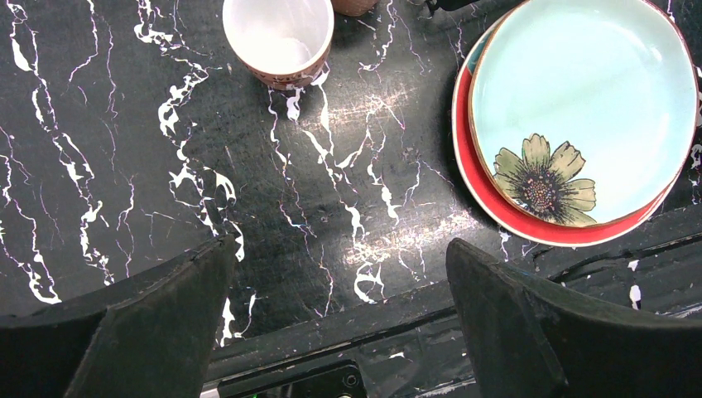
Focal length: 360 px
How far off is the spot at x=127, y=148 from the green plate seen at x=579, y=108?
Close to 390 millimetres.
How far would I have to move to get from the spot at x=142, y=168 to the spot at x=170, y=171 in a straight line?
Roughly 24 millimetres in a straight line.
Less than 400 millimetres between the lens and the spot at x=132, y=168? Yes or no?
Yes.
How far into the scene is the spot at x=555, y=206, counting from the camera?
I'd say 305 millimetres.
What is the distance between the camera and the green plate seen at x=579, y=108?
308 millimetres.
